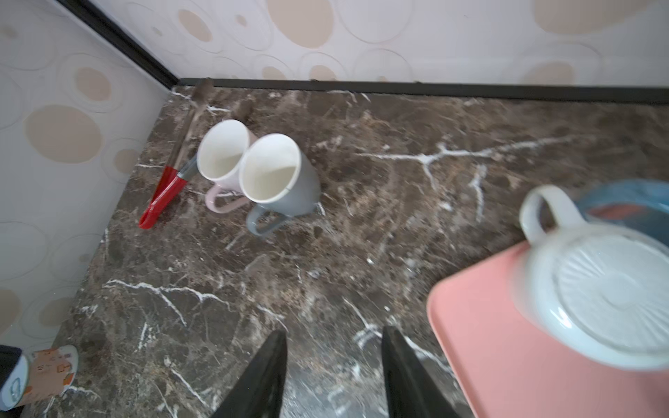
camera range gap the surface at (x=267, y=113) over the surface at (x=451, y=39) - 129 millimeters.
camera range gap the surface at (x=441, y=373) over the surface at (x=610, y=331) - 96 millimeters.
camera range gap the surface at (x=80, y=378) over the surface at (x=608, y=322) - 256 millimeters.
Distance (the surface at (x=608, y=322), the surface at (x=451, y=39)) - 322 millimeters.
